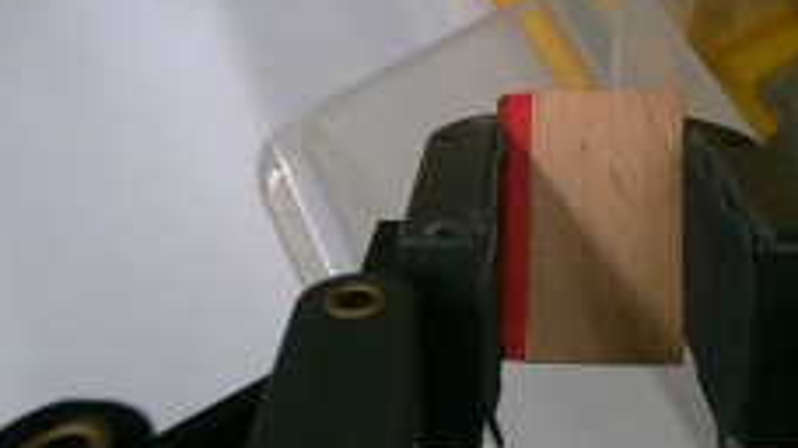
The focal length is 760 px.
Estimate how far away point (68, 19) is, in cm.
38.7
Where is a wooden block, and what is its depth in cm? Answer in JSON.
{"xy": [589, 169], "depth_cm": 8.1}
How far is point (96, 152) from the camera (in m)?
0.358
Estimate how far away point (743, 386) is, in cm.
7.0
